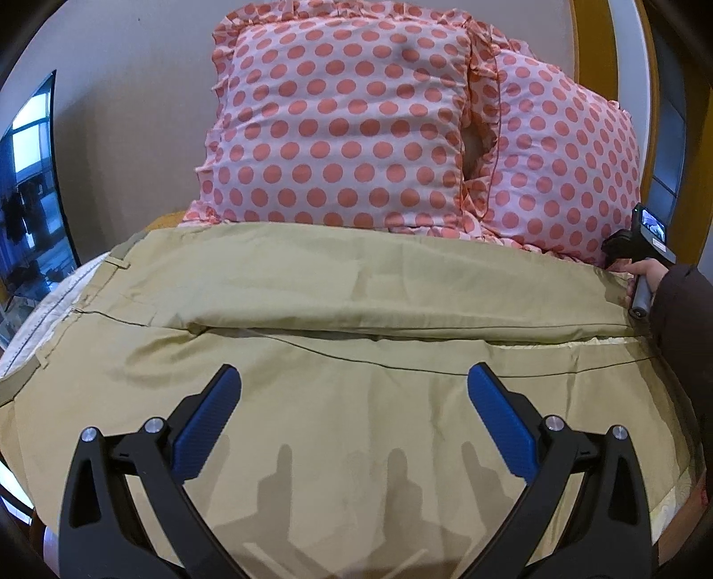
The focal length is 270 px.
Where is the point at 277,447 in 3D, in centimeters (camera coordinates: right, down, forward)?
(-4.9, 9.9, 14.7)

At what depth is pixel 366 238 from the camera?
0.36m

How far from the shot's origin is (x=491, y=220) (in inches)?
16.95

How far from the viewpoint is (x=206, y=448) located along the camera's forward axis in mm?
73

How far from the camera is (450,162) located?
0.39 m

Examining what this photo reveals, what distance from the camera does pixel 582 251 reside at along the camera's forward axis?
36.7cm

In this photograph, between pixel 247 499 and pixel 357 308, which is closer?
pixel 247 499

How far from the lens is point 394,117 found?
0.35 metres

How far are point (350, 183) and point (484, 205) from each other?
24.4 centimetres

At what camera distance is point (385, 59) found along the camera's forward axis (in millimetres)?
315

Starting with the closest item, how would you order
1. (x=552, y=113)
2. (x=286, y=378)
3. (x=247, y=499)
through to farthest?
(x=247, y=499) < (x=286, y=378) < (x=552, y=113)

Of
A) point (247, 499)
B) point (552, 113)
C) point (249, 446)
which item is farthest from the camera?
point (552, 113)

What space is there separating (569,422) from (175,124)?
0.81 metres

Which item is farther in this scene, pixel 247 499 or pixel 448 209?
pixel 448 209

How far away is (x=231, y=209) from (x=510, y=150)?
0.50m

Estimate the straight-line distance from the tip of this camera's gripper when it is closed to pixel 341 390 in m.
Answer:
0.07

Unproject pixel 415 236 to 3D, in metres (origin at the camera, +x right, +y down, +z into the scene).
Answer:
(0.085, -0.077, 0.382)

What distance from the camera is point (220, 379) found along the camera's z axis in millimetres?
97

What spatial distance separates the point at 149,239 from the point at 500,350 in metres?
0.51

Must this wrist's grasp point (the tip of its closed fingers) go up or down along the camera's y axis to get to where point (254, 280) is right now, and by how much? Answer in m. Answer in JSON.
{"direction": "up", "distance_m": 0.046}

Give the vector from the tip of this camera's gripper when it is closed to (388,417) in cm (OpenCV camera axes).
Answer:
(2.2, 5.2, 4.1)

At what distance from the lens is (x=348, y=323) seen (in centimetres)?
22.2

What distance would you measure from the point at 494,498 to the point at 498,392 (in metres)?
0.10

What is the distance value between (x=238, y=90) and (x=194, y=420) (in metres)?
0.50

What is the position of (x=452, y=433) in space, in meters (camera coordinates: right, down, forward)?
(0.066, 0.098, 0.161)

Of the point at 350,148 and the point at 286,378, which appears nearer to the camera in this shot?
the point at 286,378

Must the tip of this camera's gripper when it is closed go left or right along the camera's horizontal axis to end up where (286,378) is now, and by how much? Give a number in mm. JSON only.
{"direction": "left", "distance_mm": 51}
